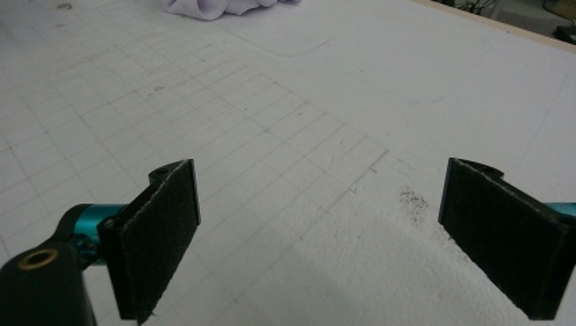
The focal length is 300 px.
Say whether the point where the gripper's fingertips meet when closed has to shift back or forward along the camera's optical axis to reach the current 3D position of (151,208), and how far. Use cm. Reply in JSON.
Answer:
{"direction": "back", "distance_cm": 4.0}

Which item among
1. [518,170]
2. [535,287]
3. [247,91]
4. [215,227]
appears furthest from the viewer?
[247,91]

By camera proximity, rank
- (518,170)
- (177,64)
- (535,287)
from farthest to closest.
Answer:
(177,64) → (518,170) → (535,287)

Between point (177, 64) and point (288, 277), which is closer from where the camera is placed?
point (288, 277)

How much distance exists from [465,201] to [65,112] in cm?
28.2

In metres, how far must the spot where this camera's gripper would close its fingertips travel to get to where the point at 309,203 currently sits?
0.074

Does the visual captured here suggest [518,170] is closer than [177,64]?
Yes

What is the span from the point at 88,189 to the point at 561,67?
43.0cm

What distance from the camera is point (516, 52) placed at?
0.311 meters

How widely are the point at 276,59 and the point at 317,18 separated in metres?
0.104

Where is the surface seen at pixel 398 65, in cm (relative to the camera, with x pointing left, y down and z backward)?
(-11.0, -9.6, -28.9)

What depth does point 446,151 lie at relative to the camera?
0.704 ft

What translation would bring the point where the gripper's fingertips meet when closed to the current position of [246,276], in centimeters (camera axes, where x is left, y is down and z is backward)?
(3.0, 5.0, -4.1)

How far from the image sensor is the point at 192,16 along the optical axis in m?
0.348

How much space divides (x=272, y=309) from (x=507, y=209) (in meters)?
0.111

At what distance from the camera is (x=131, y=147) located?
213 millimetres

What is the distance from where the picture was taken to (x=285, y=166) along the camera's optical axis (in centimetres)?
20.3

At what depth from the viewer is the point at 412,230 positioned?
6.78 inches

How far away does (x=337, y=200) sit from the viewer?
0.185 metres

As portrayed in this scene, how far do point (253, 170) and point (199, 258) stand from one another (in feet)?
0.221

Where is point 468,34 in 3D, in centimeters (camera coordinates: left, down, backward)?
(-20.8, -14.8, -33.5)

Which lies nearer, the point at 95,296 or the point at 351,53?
the point at 95,296

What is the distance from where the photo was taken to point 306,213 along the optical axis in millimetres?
179

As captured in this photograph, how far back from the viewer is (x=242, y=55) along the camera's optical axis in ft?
0.973

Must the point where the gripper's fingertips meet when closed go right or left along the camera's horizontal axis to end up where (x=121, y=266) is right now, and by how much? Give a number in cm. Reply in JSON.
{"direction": "left", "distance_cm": 4.4}

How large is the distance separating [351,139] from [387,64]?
0.118 meters

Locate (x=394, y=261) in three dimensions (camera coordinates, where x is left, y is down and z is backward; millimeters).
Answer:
(-59, 53, -160)
